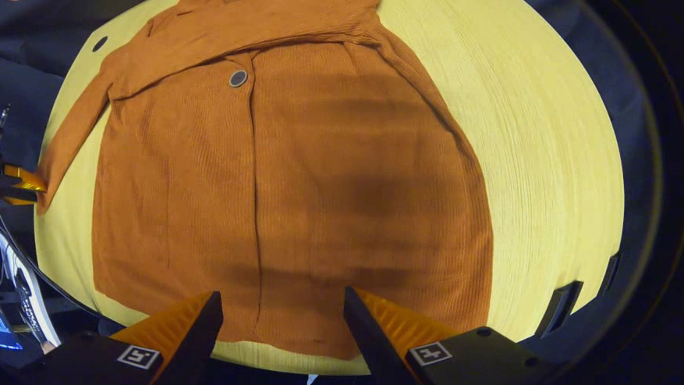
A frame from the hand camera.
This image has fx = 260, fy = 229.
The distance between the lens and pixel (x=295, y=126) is 218 mm.
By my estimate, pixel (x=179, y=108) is 228 mm from the camera.
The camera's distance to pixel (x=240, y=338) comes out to 197 mm.
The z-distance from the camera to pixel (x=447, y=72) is 228 mm.
